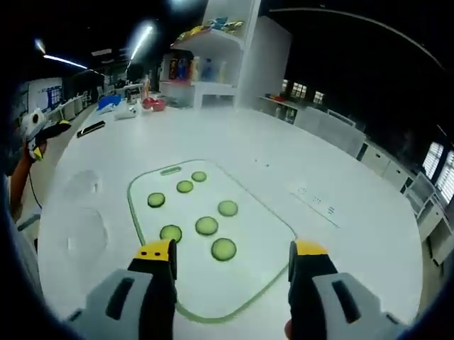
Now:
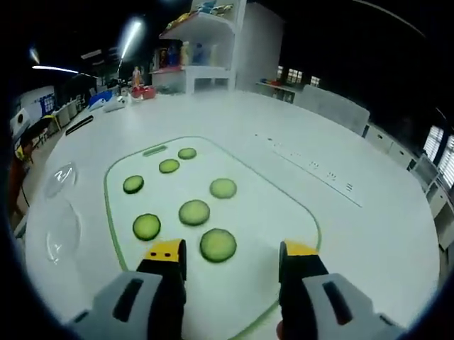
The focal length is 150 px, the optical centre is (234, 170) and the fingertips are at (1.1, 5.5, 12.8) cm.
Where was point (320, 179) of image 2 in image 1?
[305, 203]
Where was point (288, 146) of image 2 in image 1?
[284, 173]
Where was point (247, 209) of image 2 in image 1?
[245, 225]
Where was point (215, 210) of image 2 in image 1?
[222, 224]
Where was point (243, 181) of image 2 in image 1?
[243, 203]
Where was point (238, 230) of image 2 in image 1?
[239, 240]
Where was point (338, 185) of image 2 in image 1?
[320, 209]
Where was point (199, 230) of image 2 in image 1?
[210, 239]
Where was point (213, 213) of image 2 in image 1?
[220, 227]
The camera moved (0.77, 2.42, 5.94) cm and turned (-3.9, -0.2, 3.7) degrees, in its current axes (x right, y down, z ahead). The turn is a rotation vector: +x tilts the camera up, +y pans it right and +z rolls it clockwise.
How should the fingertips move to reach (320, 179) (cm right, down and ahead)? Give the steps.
Match in image 1: (305, 203)
Lens distortion: significant, but it mostly cancels in the depth
Without the rotation = (305, 203) rotated by (3.9, 0.2, -3.7) degrees = (306, 188)
Parallax in x = 306 − 320 = -14 px
Pixels from centre = 306 − 234 = 72 px
Depth = (focal length × move right − pixels from centre × move ahead) ÷ parallax = (150 × 0.77 − 72 × 5.94) ÷ (-14) = (115.5 − 427.68) ÷ (-14) = -312.18 ÷ (-14) = 22.3 cm
Right of the camera ≈ 14.4 cm
Down from the camera ≈ 1.5 cm
From the fingertips = (right, down, depth) − fingertips = (14.4, 1.5, 22.3) − (1.1, 5.5, 12.8) = (13.3, -4.0, 9.5) cm
Would the fingertips close on that exact spot? no
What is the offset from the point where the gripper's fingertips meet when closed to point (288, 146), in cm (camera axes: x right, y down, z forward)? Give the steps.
Match in image 1: (284, 173)
Lens distortion: small
Without the rotation = (284, 173) rotated by (3.9, 0.2, -3.7) degrees = (284, 160)
Parallax in y = 160 − 146 = 14 px
Pixels from centre = 160 − 170 = -10 px
Depth = (focal length × move down − pixels from centre × move ahead) ÷ parallax = (150 × 2.42 − (-10) × 5.94) ÷ 14 = (363 − (-59.4)) ÷ 14 = 422.4 ÷ 14 = 30.2 cm
Right of the camera ≈ 11.3 cm
Down from the camera ≈ -5.0 cm
From the fingertips = (right, down, depth) − fingertips = (11.3, -5.0, 30.2) − (1.1, 5.5, 12.8) = (10.2, -10.5, 17.4) cm
Would the fingertips close on that exact spot? no
